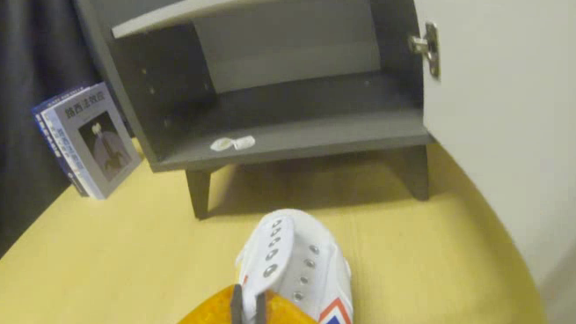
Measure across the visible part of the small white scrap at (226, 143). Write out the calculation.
Actual size ≈ 5.7 cm
Edge pixels: (210, 145), (255, 142)
Apparent size = √((255 − 210)² + (145 − 142)²) = 45 px
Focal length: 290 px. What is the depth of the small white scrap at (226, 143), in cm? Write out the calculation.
Depth = focal length × actual size ÷ apparent size = 290 × 5.7 ÷ 45 = 36.7 cm
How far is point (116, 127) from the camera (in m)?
0.622
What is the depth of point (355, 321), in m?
0.223
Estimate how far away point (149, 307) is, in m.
0.296
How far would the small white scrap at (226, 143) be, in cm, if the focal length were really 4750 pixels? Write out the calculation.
Depth = focal length × actual size ÷ apparent size = 4750 × 5.7 ÷ 45 = 601.7 cm
